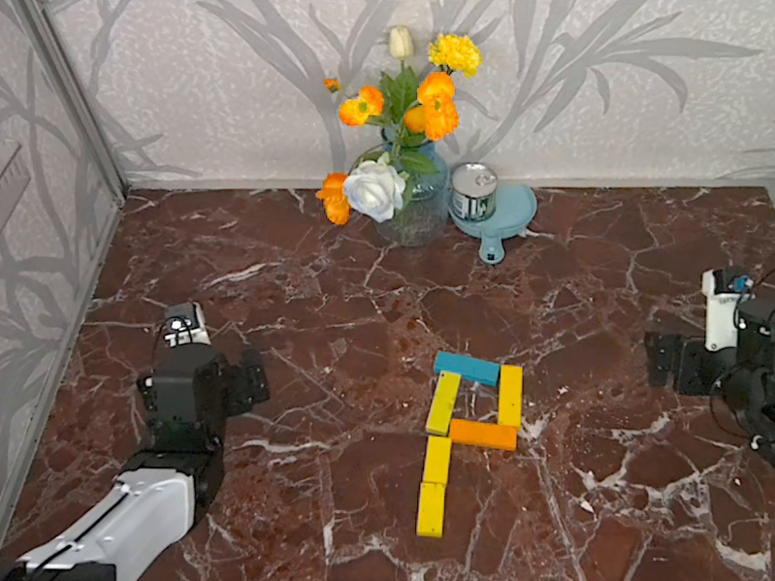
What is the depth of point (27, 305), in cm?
101.4
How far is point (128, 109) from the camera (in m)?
1.143
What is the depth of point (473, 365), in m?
1.005
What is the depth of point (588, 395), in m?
0.984
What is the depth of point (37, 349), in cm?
104.3
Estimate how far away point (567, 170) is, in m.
1.260
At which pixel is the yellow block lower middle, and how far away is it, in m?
(438, 448), 0.917 m
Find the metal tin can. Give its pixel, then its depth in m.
(475, 185), 1.162 m
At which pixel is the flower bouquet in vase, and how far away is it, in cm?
(399, 187), 84.8 cm
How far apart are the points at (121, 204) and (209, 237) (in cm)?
20.3
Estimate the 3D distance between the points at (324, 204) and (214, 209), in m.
0.397
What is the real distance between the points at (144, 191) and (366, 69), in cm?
45.7
